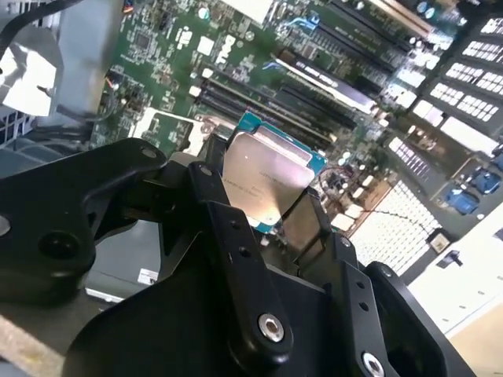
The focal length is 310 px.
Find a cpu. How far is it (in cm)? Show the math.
Pixel: (263, 177)
Endpoints: (229, 141), (296, 199)
Apparent size = sqrt((296 - 229)^2 + (199 - 141)^2) = 89 px
Actual size ≈ 4.2 cm
Depth = focal length * actual size / apparent size = 310 * 4.2 / 89 = 14.6 cm
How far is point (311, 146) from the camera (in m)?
0.337
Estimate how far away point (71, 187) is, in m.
0.075
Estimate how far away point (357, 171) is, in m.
0.355
